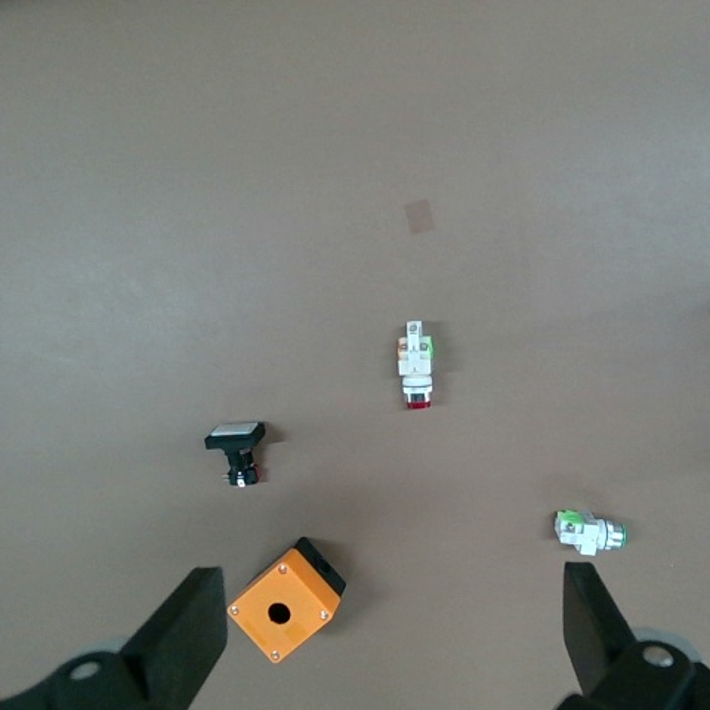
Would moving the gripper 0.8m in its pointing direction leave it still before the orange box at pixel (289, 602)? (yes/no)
no

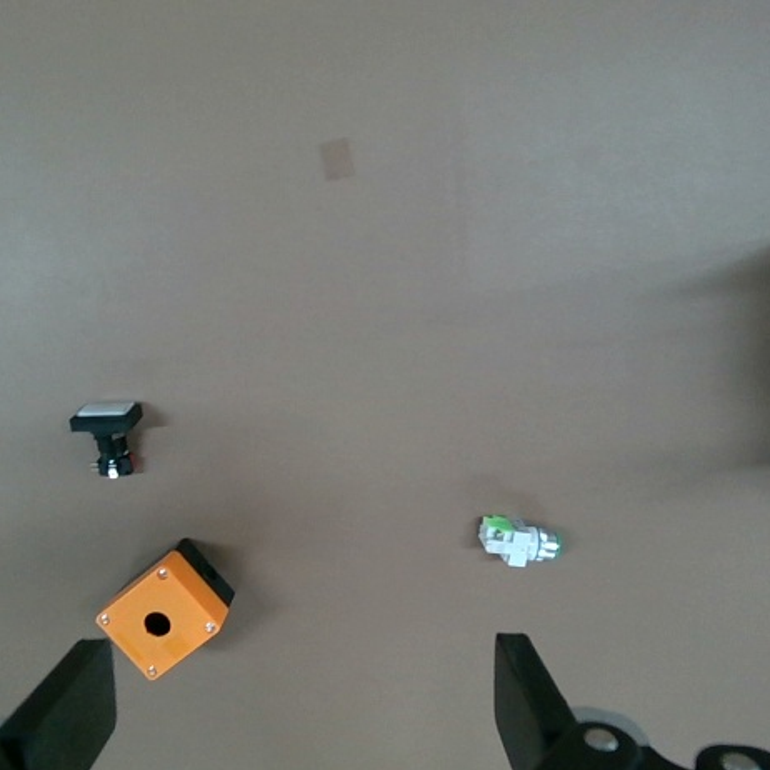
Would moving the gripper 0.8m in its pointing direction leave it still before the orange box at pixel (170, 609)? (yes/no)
no

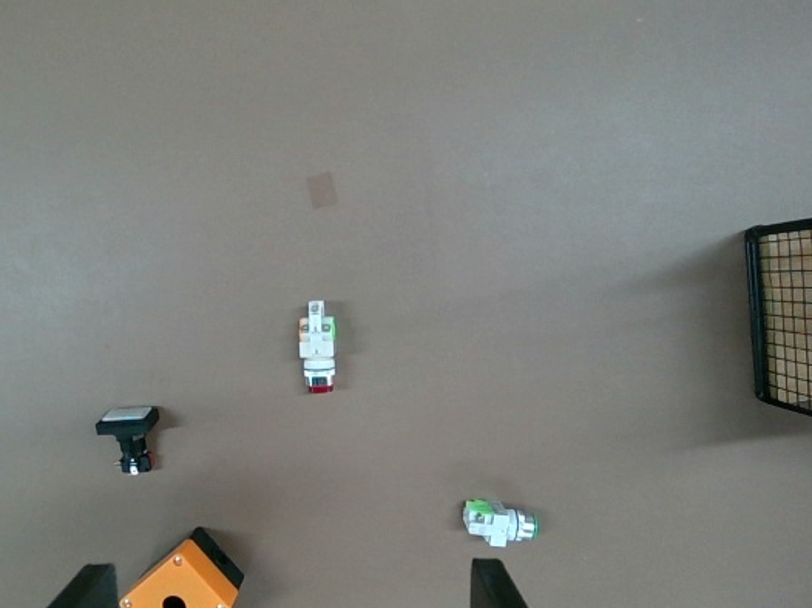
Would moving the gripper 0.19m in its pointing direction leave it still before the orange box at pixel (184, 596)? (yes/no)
yes

